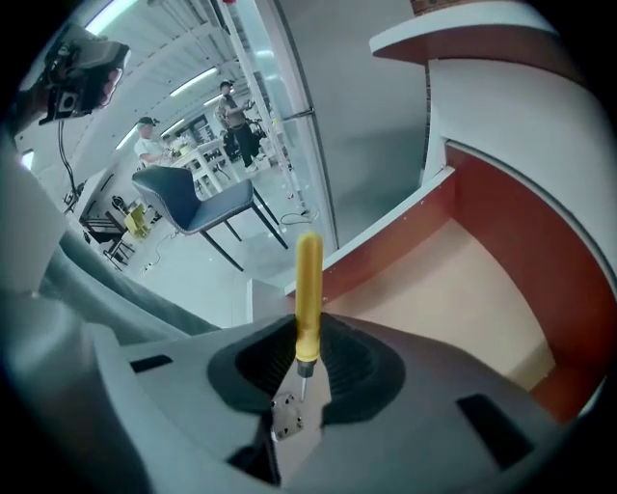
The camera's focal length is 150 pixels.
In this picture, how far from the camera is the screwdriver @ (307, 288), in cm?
Approximately 10.4 cm

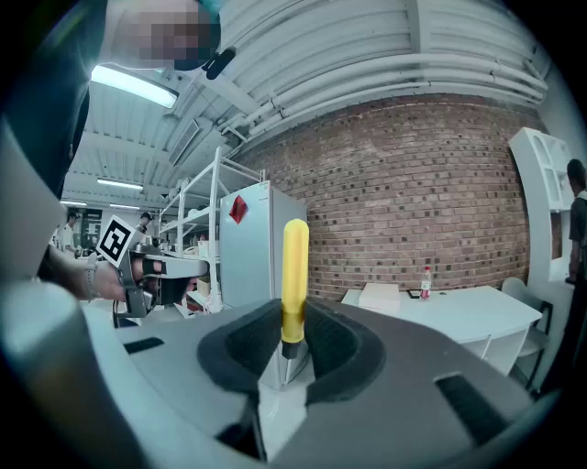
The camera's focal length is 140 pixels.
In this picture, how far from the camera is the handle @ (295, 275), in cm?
Approximately 10.6 cm

